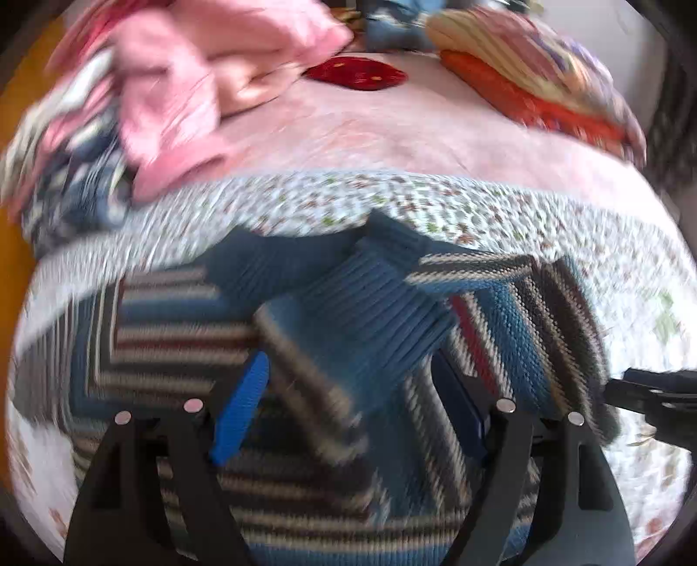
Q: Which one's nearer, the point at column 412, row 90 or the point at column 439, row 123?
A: the point at column 439, row 123
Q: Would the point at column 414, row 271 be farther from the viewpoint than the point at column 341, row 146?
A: nope
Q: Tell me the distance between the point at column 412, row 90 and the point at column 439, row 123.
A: 18.1 cm
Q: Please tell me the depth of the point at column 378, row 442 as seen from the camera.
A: 14.5 cm
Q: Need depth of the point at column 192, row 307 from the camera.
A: 20.3 cm
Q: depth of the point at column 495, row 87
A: 40.6 cm
